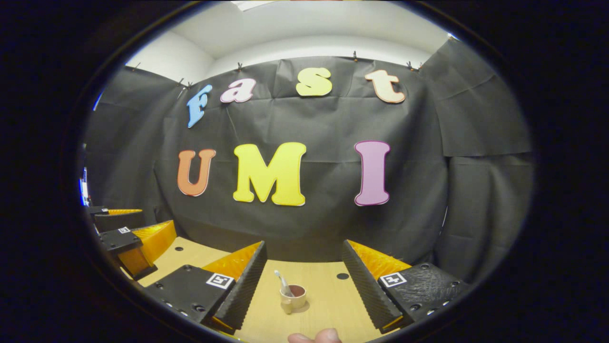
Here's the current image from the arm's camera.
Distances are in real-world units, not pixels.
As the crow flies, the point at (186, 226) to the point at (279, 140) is 0.842m.
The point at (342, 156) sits 0.659m from the camera.
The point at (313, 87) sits 0.714m from the camera.
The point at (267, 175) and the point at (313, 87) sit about 0.588m from each other.
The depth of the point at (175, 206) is 0.716m.
